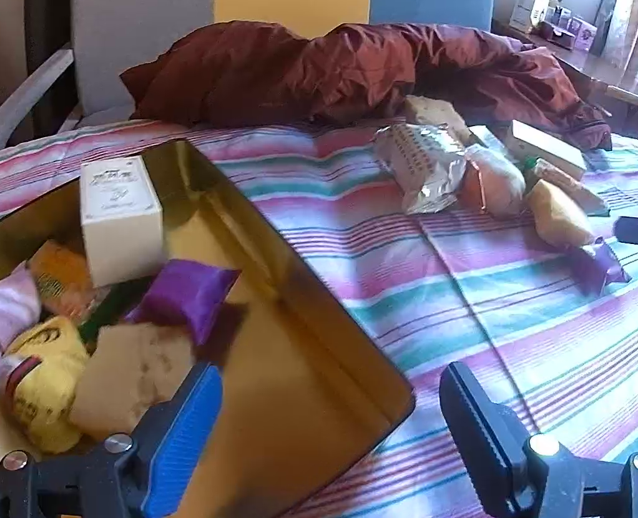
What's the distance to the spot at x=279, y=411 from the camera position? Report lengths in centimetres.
20.6 cm.
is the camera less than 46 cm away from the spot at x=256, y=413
Yes.
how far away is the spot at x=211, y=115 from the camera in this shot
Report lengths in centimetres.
37.9 cm.
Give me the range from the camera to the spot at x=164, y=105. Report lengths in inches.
15.7 in.
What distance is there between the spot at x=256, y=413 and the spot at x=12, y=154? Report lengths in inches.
18.4 in.
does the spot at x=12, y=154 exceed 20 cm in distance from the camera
Yes.
